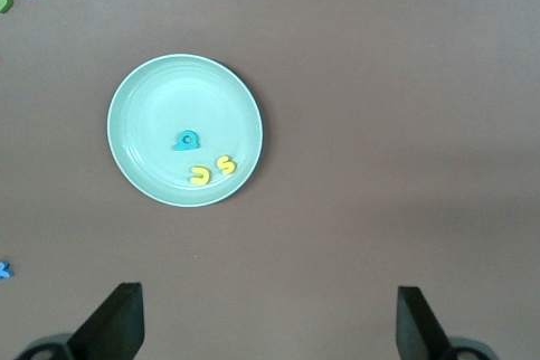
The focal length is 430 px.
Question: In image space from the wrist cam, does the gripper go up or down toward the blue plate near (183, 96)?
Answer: up

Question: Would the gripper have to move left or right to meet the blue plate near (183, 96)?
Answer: left

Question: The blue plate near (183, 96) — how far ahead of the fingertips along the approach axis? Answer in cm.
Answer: approx. 41.1cm

